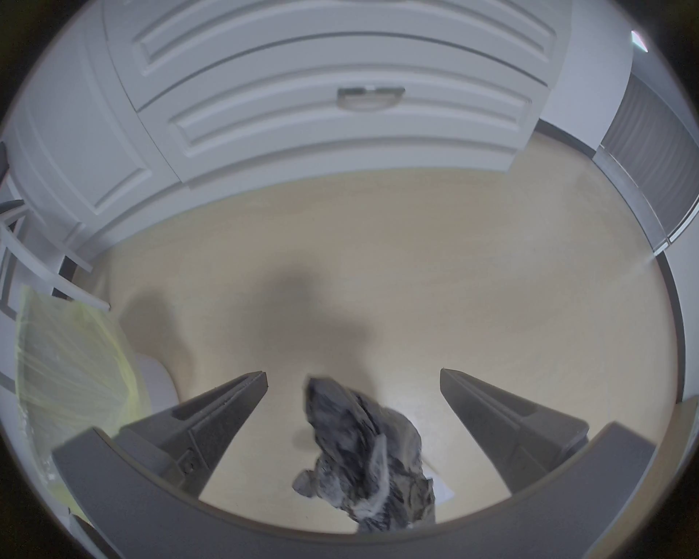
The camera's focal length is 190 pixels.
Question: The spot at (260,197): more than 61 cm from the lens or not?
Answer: No.

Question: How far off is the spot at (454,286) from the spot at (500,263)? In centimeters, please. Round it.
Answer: 11 cm.

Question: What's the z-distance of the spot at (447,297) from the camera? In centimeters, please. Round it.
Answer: 25 cm.

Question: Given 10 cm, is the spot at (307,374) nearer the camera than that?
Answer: No.

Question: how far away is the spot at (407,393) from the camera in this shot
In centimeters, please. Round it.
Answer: 20 cm.

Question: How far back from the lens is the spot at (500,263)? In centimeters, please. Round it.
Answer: 27 cm.

